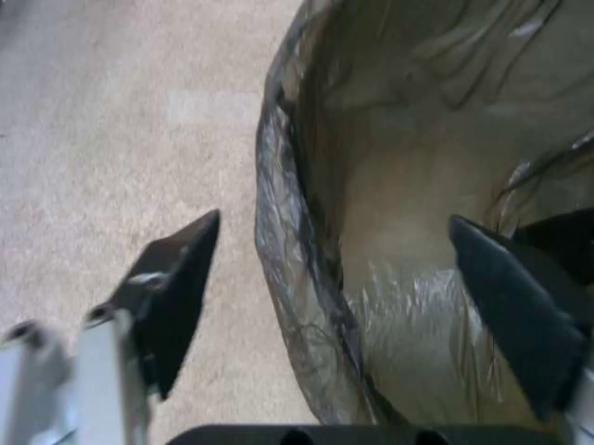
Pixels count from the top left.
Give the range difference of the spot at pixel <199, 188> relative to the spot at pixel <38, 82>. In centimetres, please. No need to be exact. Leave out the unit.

-7

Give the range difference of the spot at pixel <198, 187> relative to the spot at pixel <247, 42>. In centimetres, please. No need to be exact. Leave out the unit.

-9

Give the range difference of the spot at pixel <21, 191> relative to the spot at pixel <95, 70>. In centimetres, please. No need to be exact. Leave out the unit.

-8

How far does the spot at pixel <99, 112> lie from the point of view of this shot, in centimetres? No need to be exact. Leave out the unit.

44

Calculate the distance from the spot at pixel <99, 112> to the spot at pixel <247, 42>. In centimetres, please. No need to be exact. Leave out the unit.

23

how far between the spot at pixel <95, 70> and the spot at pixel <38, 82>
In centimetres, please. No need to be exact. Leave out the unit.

9

